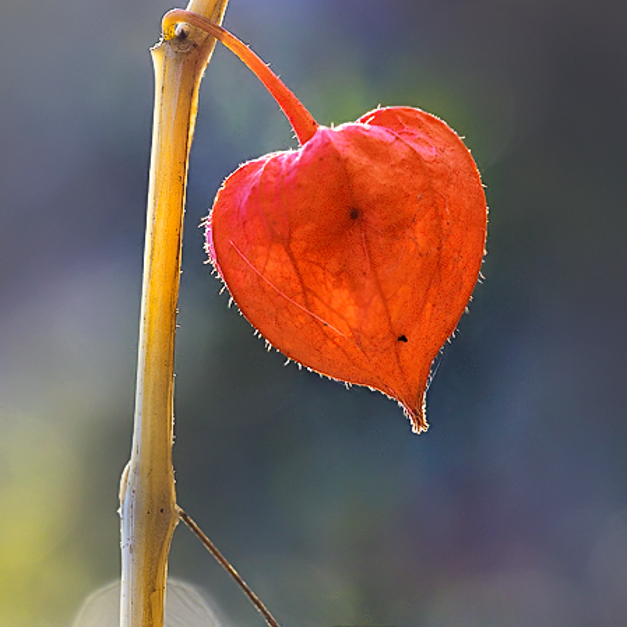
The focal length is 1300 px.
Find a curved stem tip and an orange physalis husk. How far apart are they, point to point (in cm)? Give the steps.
Curved stem tip: at (254, 64), depth ≈ 19.0 cm
Orange physalis husk: at (355, 242), depth ≈ 18.1 cm
Offset in the image plane ≈ 3.1 cm
Depth offset = 19.0 - 18.1 = 0.9 cm
Distance = √(offset in the image plane² + depth offset²) = √(3.1² + 0.9²) = 3.2 cm
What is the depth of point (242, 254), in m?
0.186
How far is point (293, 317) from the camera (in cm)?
18.8
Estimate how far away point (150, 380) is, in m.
0.190
